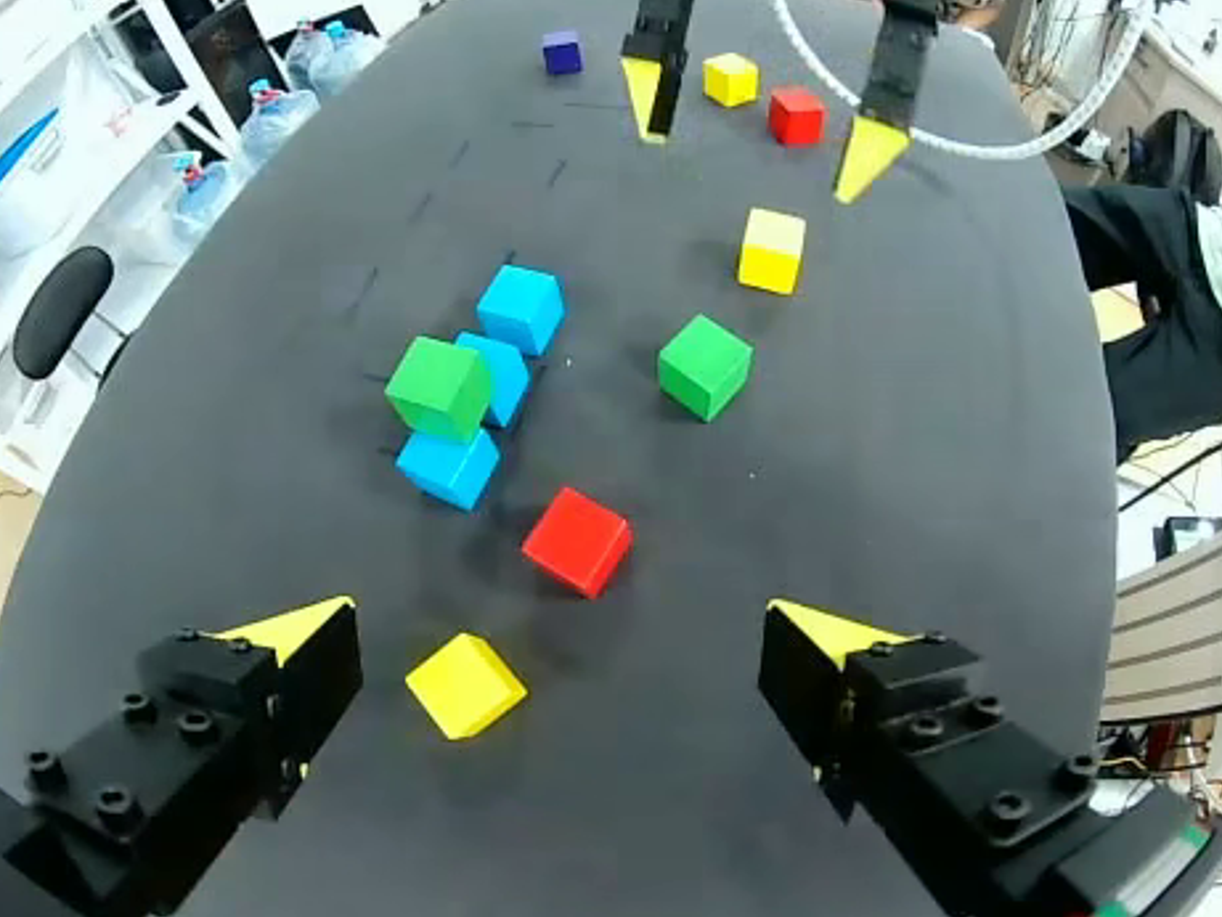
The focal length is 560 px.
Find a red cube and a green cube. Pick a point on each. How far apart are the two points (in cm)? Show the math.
Red cube: at (576, 539), depth ≈ 20.5 cm
Green cube: at (441, 385), depth ≈ 21.3 cm
Gap in the image plane ≈ 7.8 cm
Depth gap = 21.3 - 20.5 = 0.8 cm
Straight-line distance = √(gap in the image plane² + depth gap²) = √(7.8² + 0.8²) = 7.8 cm
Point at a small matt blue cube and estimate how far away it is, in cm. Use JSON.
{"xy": [507, 364], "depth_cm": 25.1}
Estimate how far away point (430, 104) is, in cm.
43.4
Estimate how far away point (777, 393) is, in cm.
25.1
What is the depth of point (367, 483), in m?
0.263
